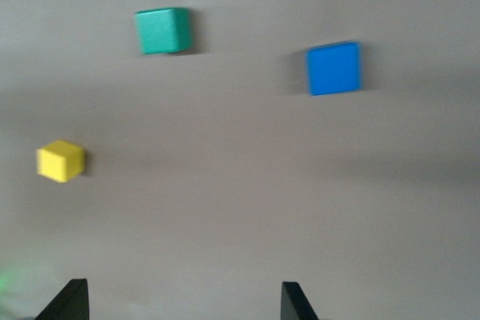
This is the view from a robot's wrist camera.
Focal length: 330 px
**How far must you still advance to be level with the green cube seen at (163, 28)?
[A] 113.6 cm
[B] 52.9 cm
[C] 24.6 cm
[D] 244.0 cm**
[C] 24.6 cm

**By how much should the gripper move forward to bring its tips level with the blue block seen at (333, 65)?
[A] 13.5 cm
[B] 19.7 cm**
[B] 19.7 cm

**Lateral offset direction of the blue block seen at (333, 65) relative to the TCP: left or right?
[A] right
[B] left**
[A] right

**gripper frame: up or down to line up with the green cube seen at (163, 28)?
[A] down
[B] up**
[B] up

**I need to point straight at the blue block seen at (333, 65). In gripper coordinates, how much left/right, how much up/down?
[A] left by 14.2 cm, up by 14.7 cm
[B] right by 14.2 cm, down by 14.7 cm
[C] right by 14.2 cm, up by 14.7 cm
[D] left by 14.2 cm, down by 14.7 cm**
[C] right by 14.2 cm, up by 14.7 cm

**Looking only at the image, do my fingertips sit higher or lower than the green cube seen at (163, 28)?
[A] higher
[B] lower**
[B] lower

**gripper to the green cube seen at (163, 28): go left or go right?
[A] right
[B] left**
[B] left

